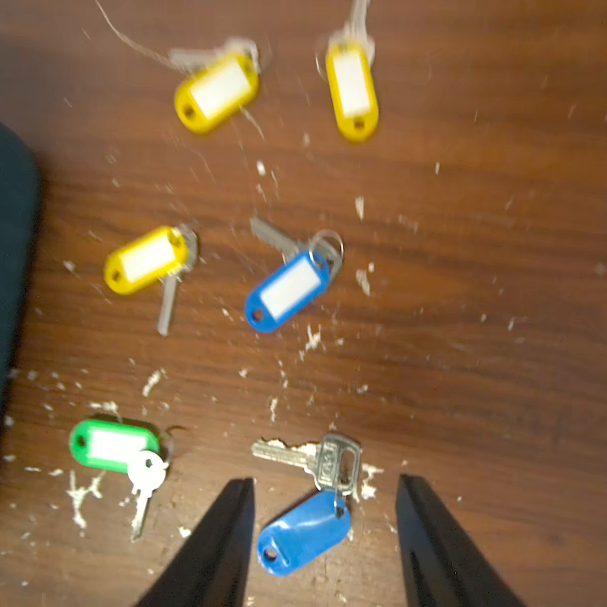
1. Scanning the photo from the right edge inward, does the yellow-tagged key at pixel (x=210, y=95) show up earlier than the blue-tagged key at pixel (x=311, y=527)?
No
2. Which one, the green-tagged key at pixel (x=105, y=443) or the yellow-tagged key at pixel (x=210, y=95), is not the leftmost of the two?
The yellow-tagged key
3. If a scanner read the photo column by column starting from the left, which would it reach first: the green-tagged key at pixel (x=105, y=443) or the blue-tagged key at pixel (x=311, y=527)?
The green-tagged key
